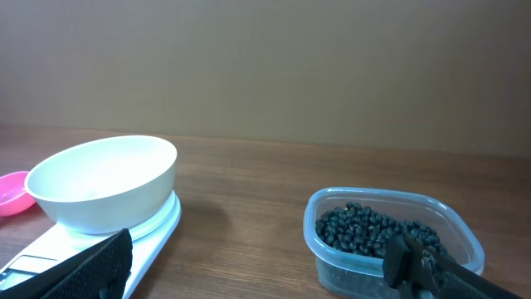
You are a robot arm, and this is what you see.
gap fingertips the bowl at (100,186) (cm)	38
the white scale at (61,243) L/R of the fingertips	left
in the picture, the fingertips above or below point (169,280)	above
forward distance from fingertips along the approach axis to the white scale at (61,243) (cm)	17
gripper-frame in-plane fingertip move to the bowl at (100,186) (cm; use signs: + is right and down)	-24, 14
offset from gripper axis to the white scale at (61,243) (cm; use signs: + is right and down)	-24, 16
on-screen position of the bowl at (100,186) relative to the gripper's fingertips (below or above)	above
